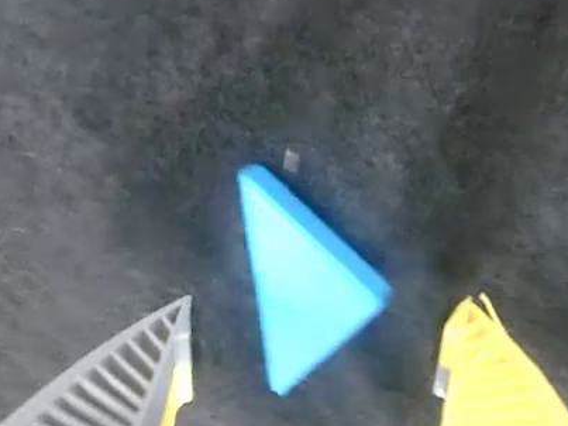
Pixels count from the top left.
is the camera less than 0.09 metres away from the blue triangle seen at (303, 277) nope
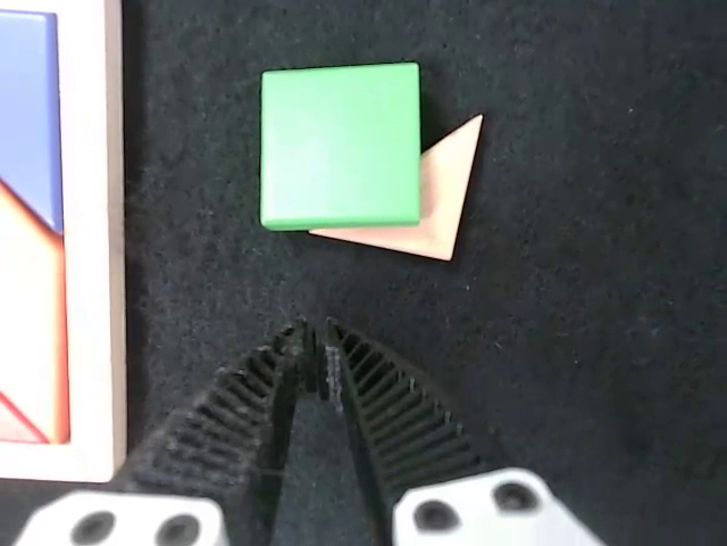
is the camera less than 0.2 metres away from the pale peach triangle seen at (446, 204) yep
